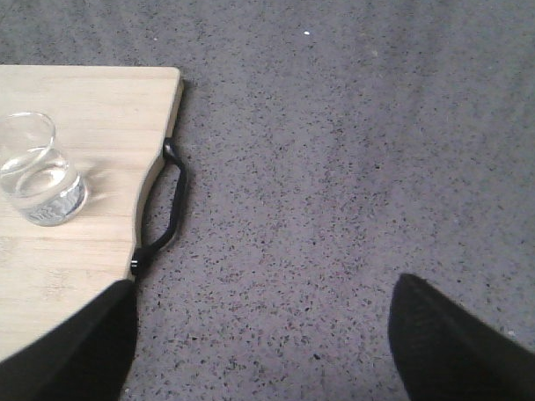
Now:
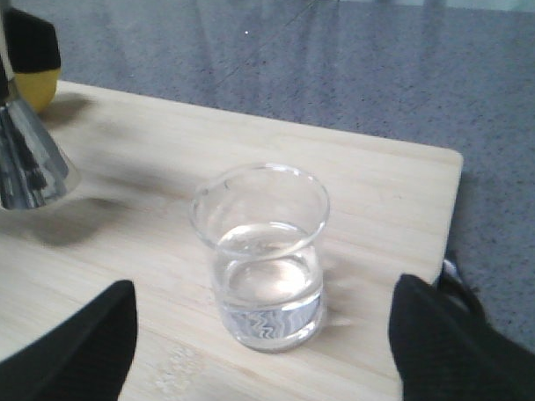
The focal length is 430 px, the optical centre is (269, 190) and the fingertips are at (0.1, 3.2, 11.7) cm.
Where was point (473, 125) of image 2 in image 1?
[198, 41]
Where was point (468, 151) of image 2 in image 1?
[193, 64]
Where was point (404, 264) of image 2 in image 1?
[138, 153]
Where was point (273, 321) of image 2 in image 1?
[55, 206]
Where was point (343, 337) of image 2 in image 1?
[102, 204]
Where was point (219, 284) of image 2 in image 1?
[10, 194]
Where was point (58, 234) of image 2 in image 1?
out of view
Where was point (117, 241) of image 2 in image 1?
out of view
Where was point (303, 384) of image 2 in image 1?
[80, 234]
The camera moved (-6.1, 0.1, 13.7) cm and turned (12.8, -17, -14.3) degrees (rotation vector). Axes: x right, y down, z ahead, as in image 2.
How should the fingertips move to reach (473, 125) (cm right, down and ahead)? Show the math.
Same point in image 1: (198, 41)
Lens distortion: small
With the camera's turn undone = (198, 41) rotated by (-12.8, 17, 14.3) degrees = (352, 145)
Shift in x = 352 - 473 = -121 px
Pixels from centre = 352 - 269 = 83 px
Depth = (focal length * move right - pixels from centre * move ahead) / shift = (430 * (-6.1) - 83 * 13.7) / (-121) = (-2623 - 1137.1) / (-121) = -3760.1 / (-121) = 31.1 cm
Right of the camera = (x - centre x) * depth / focal length = (473 - 269) * 31.1 / 430 = 14.8 cm
Down from the camera = (y - centre y) * depth / focal length = (125 - 190) * 31.1 / 430 = -4.7 cm
Offset = (right, down, depth) - fingertips = (14.8, -4.7, 31.1) - (0.1, 3.2, 11.7) = (14.7, -7.9, 19.4) cm
If I closed now, would that point be between the fingertips? no
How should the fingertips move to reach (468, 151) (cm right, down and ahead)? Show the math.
Same point in image 1: (193, 64)
Lens distortion: small
With the camera's turn undone = (193, 64) rotated by (-12.8, 17, 14.3) degrees = (342, 165)
Shift in x = 342 - 468 = -126 px
Pixels from centre = 342 - 269 = 73 px
Depth = (focal length * move right - pixels from centre * move ahead) / shift = (430 * (-6.1) - 73 * 13.7) / (-126) = (-2623 - 1000.1) / (-126) = -3623.1 / (-126) = 28.8 cm
Right of the camera = (x - centre x) * depth / focal length = (468 - 269) * 28.8 / 430 = 13.3 cm
Down from the camera = (y - centre y) * depth / focal length = (151 - 190) * 28.8 / 430 = -2.6 cm
Offset = (right, down, depth) - fingertips = (13.3, -2.6, 28.8) - (0.1, 3.2, 11.7) = (13.2, -5.8, 17.1) cm
If I closed now, would that point be between the fingertips? no
